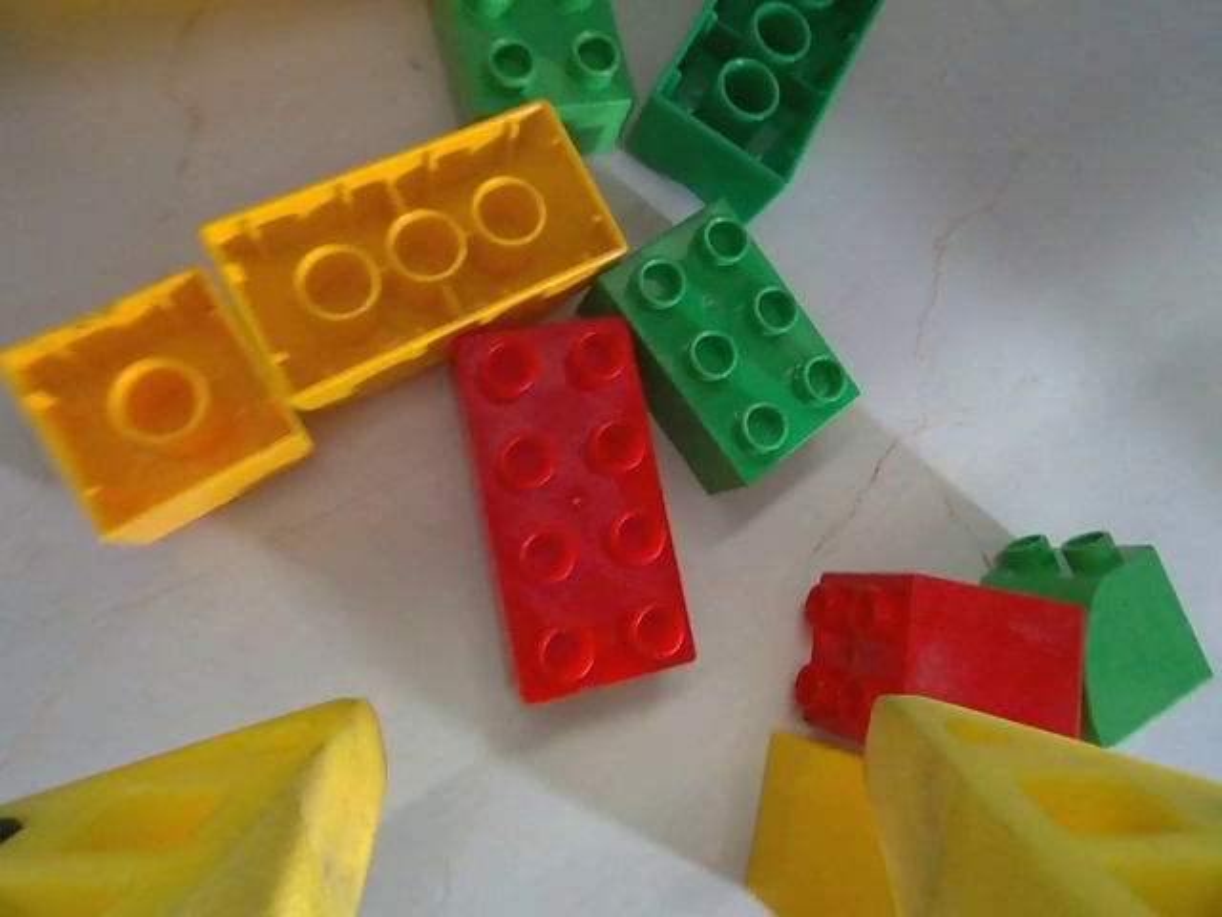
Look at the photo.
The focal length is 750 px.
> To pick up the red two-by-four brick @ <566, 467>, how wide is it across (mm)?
30 millimetres
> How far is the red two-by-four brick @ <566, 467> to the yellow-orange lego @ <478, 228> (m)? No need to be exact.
0.04 metres
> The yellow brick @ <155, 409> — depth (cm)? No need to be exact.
11 centimetres
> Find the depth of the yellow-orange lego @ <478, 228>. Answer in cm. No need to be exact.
13 centimetres
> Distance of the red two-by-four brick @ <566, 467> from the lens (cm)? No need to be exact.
13 centimetres
